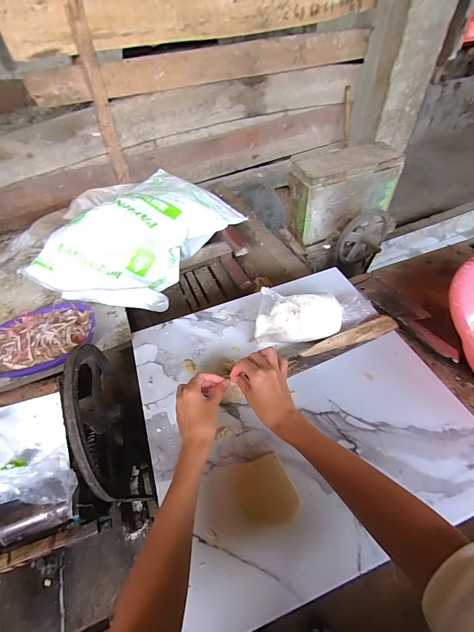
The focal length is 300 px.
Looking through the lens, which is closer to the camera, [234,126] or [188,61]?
[188,61]

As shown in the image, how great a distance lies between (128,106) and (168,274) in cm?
76.2

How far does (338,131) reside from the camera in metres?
1.714

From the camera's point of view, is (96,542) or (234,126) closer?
(96,542)

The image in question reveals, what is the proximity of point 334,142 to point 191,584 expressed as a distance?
2.031 m

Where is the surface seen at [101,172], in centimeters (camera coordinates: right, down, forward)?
(-59.1, -62.8, 131.3)

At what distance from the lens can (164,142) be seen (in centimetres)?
136.3

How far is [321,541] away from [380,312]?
0.431 meters

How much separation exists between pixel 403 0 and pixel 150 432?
1871 mm

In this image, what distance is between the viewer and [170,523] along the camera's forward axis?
31.8 centimetres

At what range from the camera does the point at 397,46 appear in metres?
1.334

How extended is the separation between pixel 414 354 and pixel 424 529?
13.00 inches

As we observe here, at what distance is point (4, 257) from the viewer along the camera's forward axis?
1125 mm

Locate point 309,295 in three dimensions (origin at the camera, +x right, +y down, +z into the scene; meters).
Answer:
(0.134, -0.037, 0.556)

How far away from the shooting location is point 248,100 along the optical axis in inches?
55.02

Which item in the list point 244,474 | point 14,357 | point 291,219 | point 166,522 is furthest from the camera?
point 291,219

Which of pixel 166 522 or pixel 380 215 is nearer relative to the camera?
pixel 166 522

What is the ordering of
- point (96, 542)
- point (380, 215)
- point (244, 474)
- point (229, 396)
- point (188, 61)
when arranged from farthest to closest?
point (188, 61) → point (380, 215) → point (96, 542) → point (229, 396) → point (244, 474)

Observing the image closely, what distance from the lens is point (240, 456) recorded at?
460 mm

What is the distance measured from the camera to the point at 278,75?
137.8cm

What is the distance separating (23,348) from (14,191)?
2.608 ft

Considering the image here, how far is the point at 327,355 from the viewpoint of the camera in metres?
0.532

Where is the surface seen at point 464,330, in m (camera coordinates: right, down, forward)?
(0.348, 0.022, 0.459)
